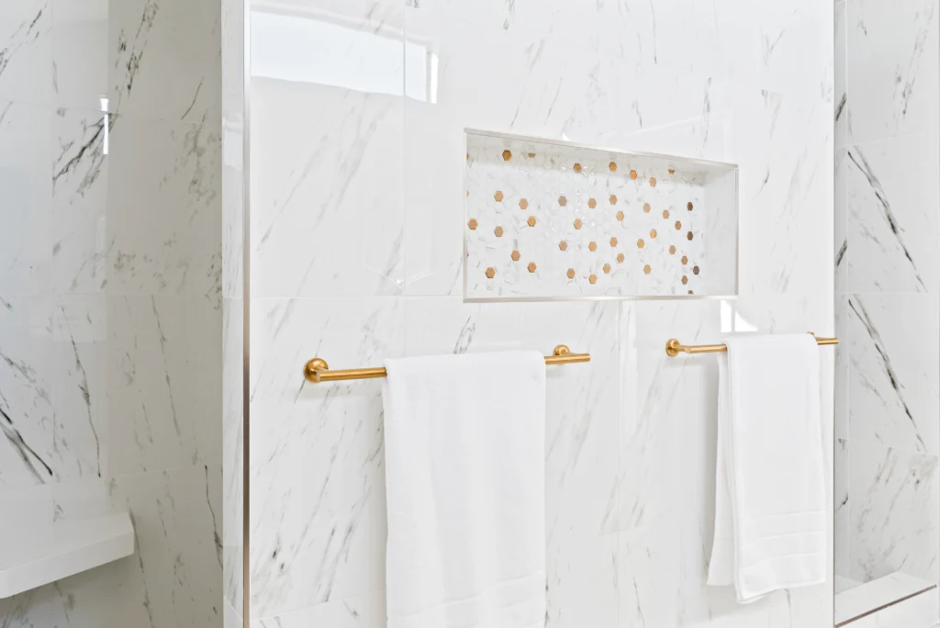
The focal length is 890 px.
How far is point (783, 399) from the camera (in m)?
2.109
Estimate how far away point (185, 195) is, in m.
2.356
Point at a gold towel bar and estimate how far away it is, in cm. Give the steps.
Location: (329, 375)
Endpoints: (304, 375), (588, 355)
Span in the image = sqrt((588 - 304)^2 + (375 - 355)^2) = 285 px
True span: about 51.1 cm
Depth = focal length * true span / span in the image = 890 * 51.1 / 285 = 159.6 cm
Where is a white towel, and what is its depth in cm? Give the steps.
Location: (770, 467)
Endpoints: (766, 593), (772, 336)
Span in the image = sqrt((772 - 766)^2 + (593 - 336)^2) = 257 px
True span: about 59.9 cm
Depth = focal length * true span / span in the image = 890 * 59.9 / 257 = 207.4 cm
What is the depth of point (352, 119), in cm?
163.5
